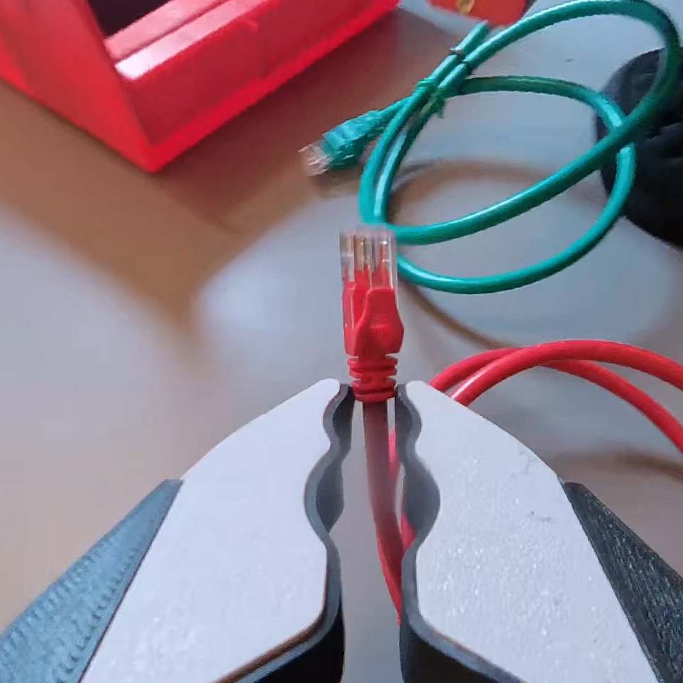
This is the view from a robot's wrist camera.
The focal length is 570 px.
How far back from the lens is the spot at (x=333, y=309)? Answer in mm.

234 millimeters

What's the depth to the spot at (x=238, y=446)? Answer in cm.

10.3 centimeters

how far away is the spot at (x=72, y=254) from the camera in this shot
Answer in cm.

25.4 centimeters

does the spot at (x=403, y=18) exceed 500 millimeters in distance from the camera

No

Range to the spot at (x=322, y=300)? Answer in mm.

237 millimeters

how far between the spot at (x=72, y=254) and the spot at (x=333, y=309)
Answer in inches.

4.4 inches

